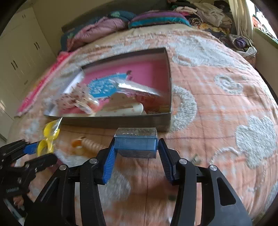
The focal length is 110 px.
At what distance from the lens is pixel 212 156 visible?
4.18 inches

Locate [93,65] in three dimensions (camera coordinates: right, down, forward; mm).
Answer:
(-152, -167, 316)

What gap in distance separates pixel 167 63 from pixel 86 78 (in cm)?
25.8

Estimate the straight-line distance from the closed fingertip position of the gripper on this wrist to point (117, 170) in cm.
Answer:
5.0

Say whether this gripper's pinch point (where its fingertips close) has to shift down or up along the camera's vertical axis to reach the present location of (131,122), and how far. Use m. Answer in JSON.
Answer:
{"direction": "up", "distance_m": 0.026}

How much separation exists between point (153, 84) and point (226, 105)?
14.5 cm

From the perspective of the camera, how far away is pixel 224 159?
98mm

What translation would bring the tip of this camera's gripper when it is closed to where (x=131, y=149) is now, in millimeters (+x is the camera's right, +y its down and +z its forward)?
(-8, -3, -33)

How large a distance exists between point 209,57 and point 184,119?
0.834ft

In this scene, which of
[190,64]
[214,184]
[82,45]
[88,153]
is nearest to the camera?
[214,184]

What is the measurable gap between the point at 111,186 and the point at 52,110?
25.3cm

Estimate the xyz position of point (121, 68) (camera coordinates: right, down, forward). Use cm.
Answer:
(-4.8, -12.9, 28.0)

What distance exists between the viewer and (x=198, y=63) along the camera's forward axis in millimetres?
226

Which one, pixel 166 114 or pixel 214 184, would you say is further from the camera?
pixel 166 114

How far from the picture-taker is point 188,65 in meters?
0.224

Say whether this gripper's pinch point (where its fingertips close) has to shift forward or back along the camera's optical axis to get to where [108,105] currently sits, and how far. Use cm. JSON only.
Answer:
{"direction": "forward", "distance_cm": 3.1}

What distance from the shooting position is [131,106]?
5.76 inches

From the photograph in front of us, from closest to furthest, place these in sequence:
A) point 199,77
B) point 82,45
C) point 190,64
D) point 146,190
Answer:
point 146,190 < point 199,77 < point 190,64 < point 82,45

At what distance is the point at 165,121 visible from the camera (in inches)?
4.87

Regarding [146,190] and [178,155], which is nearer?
[178,155]

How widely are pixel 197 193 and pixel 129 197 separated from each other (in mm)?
86

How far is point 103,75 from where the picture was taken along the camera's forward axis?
28.4 cm

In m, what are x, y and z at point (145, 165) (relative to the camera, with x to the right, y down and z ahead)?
(0.010, 0.066, 0.126)

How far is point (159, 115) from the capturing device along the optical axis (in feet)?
0.383

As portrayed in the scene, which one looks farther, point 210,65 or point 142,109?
point 210,65

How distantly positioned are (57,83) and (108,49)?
1.019 feet

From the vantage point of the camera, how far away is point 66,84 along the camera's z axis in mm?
273
